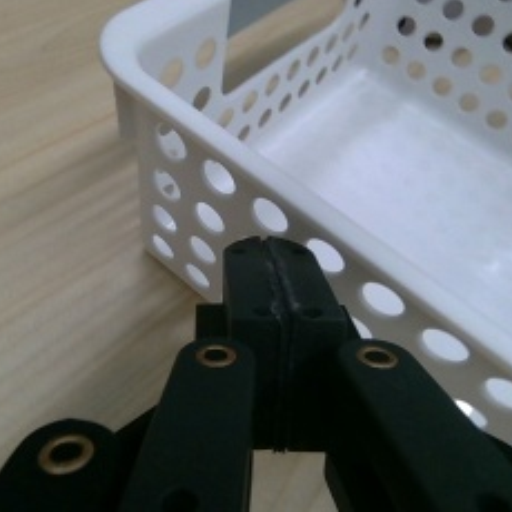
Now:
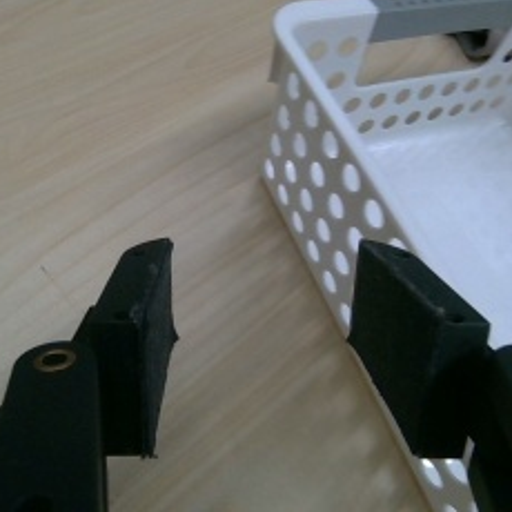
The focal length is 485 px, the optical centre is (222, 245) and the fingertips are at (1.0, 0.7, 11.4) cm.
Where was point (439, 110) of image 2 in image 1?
[307, 83]
